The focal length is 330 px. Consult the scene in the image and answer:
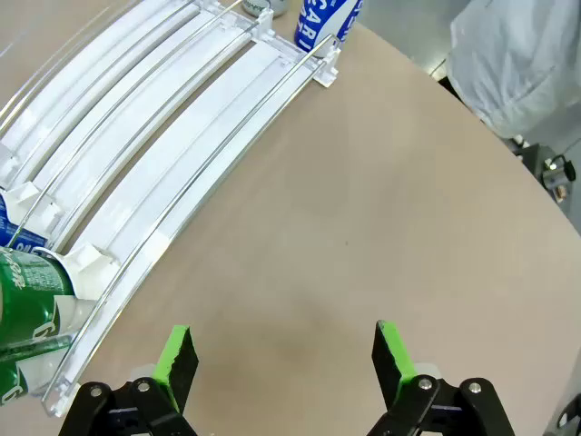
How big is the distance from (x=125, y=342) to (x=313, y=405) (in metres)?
0.157

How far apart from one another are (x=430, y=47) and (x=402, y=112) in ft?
5.342

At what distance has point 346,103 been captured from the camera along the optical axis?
0.296 m

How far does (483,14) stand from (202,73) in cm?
64.5

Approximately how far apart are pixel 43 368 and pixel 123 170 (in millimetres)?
167

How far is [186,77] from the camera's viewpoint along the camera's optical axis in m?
0.270

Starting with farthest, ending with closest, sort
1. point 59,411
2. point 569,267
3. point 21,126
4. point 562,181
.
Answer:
point 562,181 → point 569,267 → point 21,126 → point 59,411

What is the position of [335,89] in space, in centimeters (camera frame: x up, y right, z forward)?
(13.2, 4.3, 29.7)

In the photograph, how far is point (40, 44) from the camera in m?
0.259

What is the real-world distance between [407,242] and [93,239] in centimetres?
26.3

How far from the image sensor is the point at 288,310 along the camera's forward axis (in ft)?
0.824

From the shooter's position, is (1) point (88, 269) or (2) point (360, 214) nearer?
(1) point (88, 269)

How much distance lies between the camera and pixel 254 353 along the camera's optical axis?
240 mm

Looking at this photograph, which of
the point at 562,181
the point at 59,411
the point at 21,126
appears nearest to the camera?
the point at 59,411

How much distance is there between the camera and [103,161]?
9.61 inches

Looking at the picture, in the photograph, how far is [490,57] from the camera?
1.913 ft

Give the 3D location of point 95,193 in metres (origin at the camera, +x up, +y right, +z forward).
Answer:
(0.028, -0.160, 0.239)

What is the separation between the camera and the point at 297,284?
0.841 feet

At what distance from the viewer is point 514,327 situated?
0.933ft

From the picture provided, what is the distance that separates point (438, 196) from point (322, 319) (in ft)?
0.523

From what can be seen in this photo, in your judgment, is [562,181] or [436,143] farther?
[562,181]

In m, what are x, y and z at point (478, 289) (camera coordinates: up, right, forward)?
(-0.061, 0.183, 0.284)

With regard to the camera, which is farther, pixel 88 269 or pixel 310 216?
pixel 310 216
